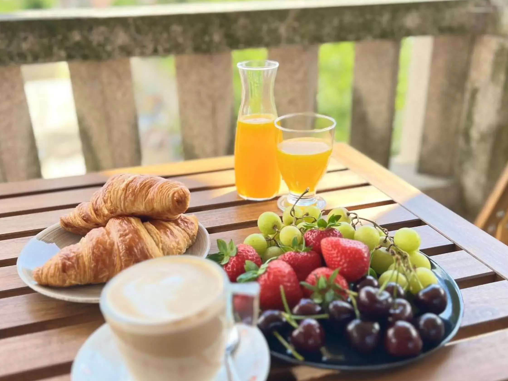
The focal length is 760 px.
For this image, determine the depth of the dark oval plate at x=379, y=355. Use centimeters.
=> 64.8
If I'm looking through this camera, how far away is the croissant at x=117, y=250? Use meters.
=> 0.760
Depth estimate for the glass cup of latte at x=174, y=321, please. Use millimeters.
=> 564
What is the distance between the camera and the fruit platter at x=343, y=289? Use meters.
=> 0.674
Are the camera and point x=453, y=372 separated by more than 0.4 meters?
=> yes
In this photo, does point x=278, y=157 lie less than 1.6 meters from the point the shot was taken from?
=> yes
